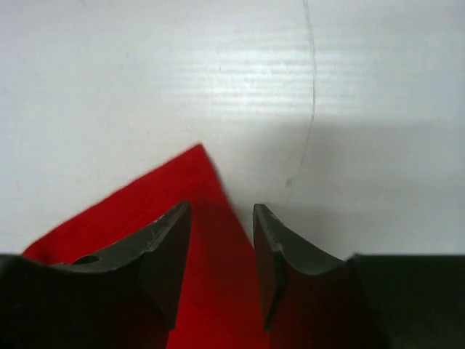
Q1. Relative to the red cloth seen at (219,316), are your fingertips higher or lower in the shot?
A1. The fingertips are higher in the shot.

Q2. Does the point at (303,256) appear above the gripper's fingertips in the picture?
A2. No.

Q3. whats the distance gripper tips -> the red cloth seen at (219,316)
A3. 7.1cm in a straight line.

